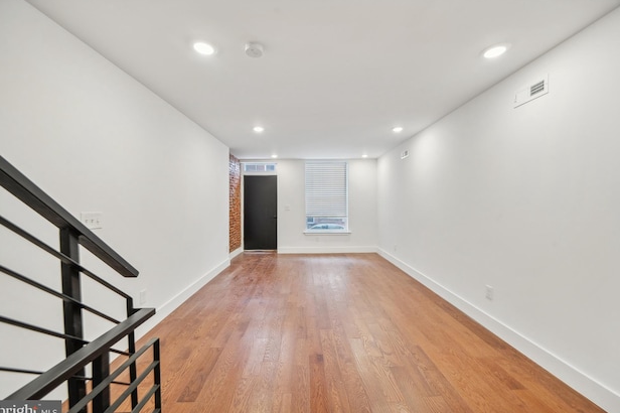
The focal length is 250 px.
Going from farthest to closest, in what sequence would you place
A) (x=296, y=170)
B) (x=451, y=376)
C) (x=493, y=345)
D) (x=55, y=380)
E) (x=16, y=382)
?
(x=296, y=170)
(x=493, y=345)
(x=451, y=376)
(x=16, y=382)
(x=55, y=380)

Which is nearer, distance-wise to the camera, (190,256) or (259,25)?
(259,25)

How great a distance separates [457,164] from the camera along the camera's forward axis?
2.95m

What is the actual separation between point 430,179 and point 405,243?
4.65 feet

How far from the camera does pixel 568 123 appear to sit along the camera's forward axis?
67.9 inches

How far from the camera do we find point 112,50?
190 cm

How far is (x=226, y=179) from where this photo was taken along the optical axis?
15.9ft

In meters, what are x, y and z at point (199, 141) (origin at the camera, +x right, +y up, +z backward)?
(-1.60, 0.94, -3.63)

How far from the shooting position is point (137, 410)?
0.98 metres

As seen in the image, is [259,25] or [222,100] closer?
[259,25]

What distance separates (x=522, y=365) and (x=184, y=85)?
3.74m

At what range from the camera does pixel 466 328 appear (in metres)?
2.43

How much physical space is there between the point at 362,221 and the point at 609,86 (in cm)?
493

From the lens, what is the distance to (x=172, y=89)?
2.48 m

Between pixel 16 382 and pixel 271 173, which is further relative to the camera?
pixel 271 173

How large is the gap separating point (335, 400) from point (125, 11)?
2.72m

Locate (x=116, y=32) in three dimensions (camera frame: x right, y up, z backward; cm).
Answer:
(-131, 117, -170)

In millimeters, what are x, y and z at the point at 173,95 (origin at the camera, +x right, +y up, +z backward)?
(-1423, 1160, -2620)

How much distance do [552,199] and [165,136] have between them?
11.9ft

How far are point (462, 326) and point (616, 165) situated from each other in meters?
1.80

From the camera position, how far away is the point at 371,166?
246 inches

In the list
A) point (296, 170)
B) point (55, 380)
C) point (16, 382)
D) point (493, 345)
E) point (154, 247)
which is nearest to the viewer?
point (55, 380)

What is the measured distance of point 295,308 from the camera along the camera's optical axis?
9.52 ft
